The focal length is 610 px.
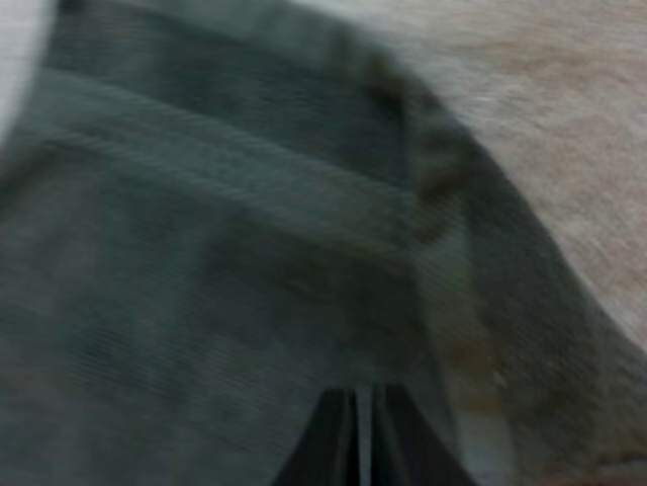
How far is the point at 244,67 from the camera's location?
242mm

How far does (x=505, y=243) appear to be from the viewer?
0.731 ft

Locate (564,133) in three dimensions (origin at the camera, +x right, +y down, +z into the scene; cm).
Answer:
(8.2, -4.2, 21.8)

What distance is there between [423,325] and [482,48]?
0.103m

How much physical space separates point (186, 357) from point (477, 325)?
0.359 feet

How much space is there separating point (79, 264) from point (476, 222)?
15.5 centimetres

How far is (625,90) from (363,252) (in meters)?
0.107

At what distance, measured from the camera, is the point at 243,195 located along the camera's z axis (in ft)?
0.785

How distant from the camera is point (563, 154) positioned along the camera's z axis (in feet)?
0.716

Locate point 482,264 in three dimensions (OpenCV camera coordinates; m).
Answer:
(0.055, 0.004, 0.225)

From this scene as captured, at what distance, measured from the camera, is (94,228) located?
248mm

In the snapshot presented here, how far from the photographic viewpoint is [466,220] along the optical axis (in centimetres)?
22.7

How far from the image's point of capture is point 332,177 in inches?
9.22

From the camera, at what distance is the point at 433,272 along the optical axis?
0.749 ft

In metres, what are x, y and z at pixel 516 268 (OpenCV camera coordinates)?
(0.066, 0.006, 0.221)

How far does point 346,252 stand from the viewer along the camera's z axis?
233mm

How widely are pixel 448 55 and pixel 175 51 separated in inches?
4.22
